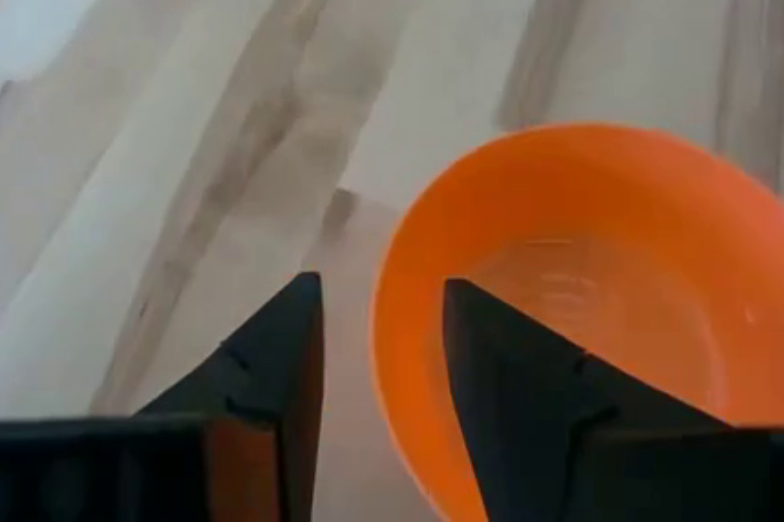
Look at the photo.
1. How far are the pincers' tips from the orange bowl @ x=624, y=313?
0.111 m
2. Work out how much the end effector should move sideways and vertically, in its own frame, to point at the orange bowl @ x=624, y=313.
0.080 m to the right, 0.041 m down
